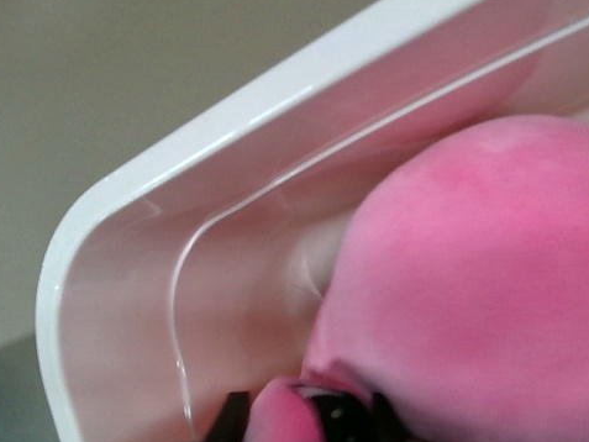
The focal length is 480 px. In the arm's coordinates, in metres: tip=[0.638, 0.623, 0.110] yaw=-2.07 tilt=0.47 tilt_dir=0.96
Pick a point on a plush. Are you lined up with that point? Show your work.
Plush: at (531, 293)
Going straight down, the gripper lands at: (410, 341)
Offset right in the image ≈ 0.068 m
Offset up in the image ≈ 0.043 m
Image right, in the arm's axes = (cos(yaw), sin(yaw)) = (cos(-2.07), sin(-2.07)) = (-0.479, -0.878)
Image up, in the arm's axes = (-sin(yaw), cos(yaw)) = (0.878, -0.479)
Move = offset right * image right + offset up * image up = 0.068 * (-0.479, -0.878) + 0.043 * (0.878, -0.479) = (0.005, -0.080) m
Target = tip + move = (0.638, 0.623) + (0.005, -0.080) = (0.643, 0.543) m
Length of the move = sqrt(0.005^2 + (-0.080)^2) = 0.080 m
Lined up (within 0.02 m)? 0.080 >= 0.02, so no
